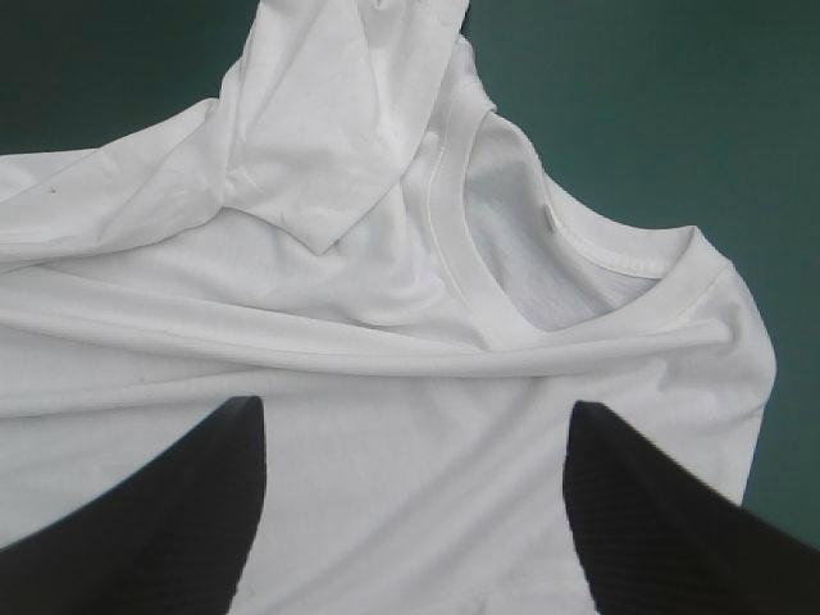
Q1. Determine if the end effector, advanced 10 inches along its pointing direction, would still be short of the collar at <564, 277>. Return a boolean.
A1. false

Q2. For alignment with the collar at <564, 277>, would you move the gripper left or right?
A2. Pretty sure it's right.

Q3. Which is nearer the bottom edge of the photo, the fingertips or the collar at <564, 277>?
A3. The fingertips are nearer the bottom of the photo than the collar at <564, 277>.

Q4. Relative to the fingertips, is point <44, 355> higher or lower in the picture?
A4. Point <44, 355> is higher in the picture.

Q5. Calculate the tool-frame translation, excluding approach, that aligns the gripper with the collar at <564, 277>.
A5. You'd move 3.2 inches to the right and 1.8 inches down.

